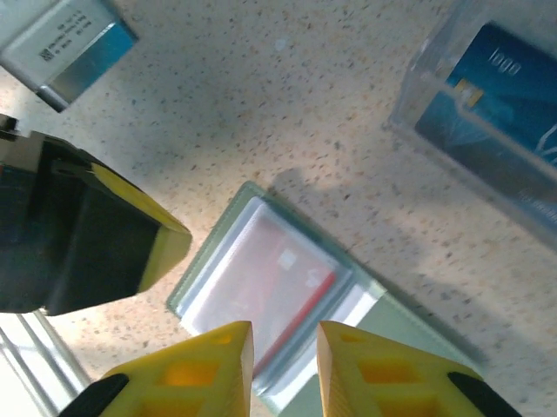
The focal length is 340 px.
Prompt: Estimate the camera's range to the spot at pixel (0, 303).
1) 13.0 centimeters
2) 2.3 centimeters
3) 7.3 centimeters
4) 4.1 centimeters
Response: 1

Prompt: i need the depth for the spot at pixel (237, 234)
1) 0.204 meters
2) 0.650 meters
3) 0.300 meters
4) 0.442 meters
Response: 1

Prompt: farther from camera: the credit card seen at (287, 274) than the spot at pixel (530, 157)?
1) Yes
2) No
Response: 1

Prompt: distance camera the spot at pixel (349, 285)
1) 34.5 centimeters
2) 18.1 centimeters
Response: 2

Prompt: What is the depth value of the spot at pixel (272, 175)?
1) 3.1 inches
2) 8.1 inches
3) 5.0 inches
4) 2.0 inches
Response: 2

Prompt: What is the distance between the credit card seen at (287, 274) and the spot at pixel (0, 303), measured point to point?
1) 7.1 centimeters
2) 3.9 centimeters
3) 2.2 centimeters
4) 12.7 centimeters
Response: 4

